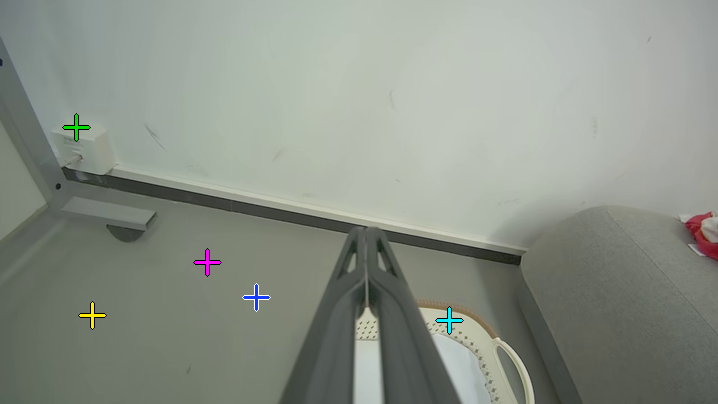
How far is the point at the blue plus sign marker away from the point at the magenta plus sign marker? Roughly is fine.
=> 14 cm
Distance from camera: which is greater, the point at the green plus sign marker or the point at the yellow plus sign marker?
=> the point at the green plus sign marker
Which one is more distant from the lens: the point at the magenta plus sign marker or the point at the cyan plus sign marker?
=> the point at the magenta plus sign marker
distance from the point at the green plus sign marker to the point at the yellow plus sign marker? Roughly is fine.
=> 40 cm
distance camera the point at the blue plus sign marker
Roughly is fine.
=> 56 cm
